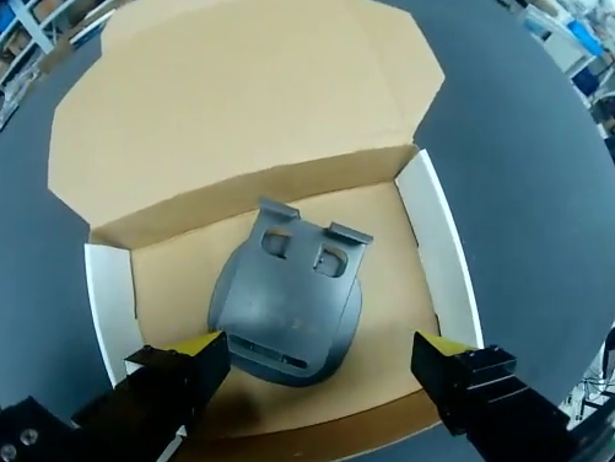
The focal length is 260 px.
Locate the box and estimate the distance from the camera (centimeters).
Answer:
(440, 251), 13.3 centimeters

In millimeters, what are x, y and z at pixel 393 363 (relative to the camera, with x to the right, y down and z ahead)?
(52, 81, 138)

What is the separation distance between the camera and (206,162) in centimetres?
12.0

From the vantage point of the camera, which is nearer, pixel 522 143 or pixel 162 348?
pixel 162 348

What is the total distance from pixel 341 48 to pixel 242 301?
0.524 ft

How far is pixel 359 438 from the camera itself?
104 mm

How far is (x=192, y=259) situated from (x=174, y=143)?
72mm

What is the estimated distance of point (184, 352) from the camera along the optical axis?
82 mm

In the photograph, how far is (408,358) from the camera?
13.8 cm

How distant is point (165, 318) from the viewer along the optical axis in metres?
0.14

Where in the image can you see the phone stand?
[284, 294]

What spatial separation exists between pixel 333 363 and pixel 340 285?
48 mm

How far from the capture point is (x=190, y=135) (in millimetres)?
120

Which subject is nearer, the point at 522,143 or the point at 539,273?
the point at 539,273

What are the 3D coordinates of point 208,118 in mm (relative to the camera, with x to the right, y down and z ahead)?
(-53, -60, 121)

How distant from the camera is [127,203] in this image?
4.58 inches

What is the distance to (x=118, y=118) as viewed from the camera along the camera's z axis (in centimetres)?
11.6

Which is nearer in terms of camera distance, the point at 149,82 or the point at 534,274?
the point at 149,82

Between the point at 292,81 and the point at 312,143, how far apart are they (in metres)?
0.04
